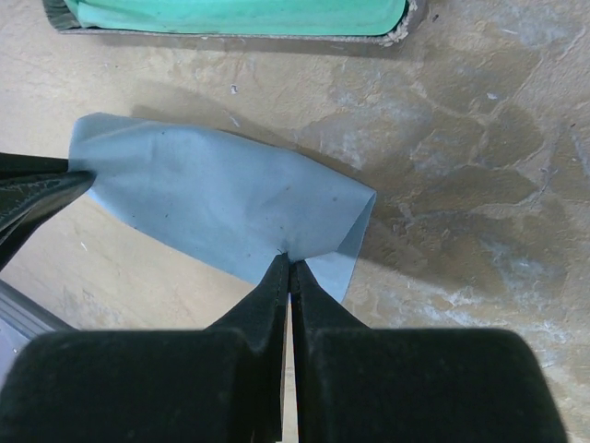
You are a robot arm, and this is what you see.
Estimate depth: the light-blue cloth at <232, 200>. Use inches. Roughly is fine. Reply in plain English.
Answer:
Measured from the camera, the light-blue cloth at <232, 200> is 6 inches away.
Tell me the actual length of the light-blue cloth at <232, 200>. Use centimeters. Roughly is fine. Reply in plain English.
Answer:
Measured end to end, the light-blue cloth at <232, 200> is approximately 13 centimeters.
